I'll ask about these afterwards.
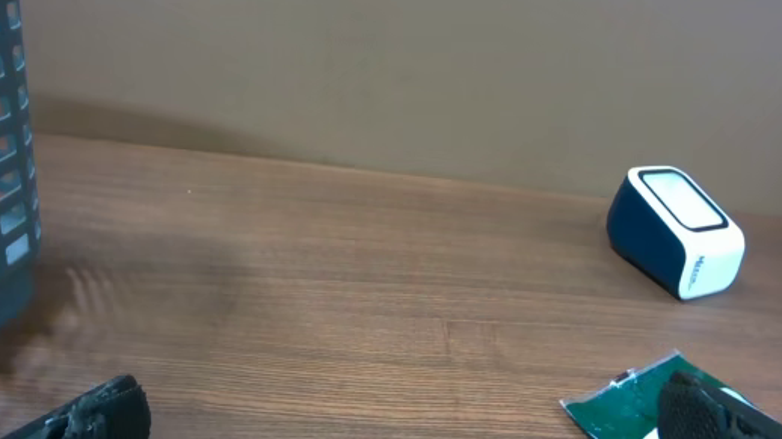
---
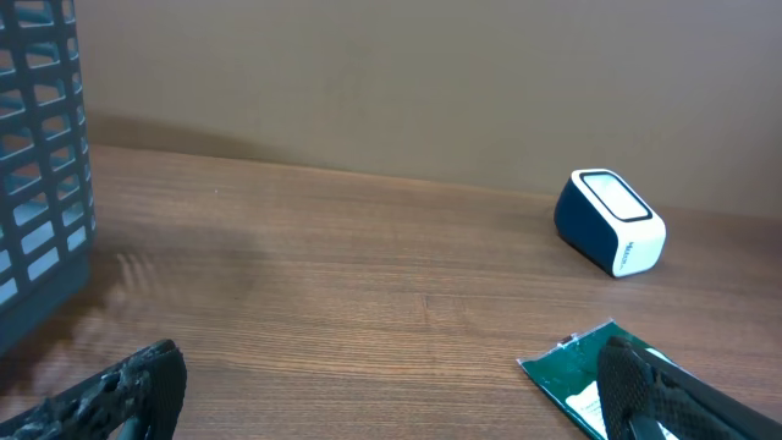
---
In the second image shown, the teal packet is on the right.
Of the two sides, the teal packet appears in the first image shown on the right.
